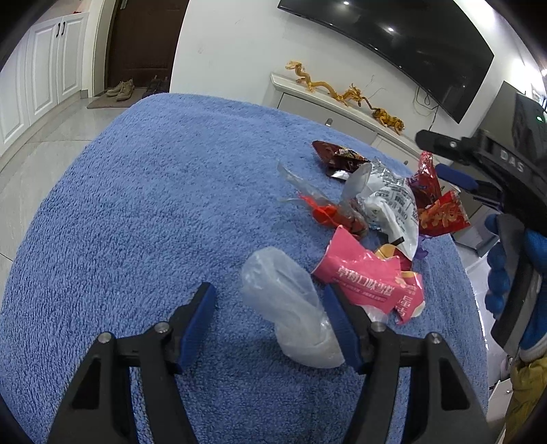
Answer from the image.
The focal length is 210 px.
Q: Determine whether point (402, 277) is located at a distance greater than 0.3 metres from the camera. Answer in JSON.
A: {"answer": false}
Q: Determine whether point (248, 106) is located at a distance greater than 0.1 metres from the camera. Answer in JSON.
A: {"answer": true}
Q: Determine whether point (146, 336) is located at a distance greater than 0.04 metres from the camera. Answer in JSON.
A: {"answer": true}
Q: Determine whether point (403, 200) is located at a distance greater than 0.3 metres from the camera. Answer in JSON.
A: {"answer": false}
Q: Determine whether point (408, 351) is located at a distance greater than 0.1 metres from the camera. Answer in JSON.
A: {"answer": false}
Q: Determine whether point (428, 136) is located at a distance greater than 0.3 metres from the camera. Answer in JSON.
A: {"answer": false}
